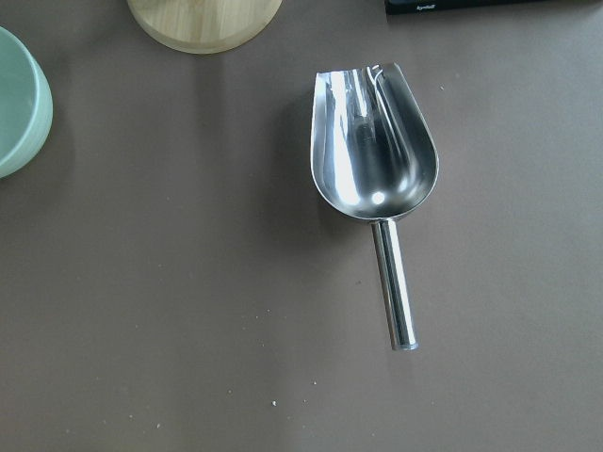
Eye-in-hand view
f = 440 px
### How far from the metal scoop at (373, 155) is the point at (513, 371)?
20.8 cm

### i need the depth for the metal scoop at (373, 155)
35.6 cm

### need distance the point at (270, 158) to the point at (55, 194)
19.4 cm

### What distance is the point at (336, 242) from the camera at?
37.1 cm

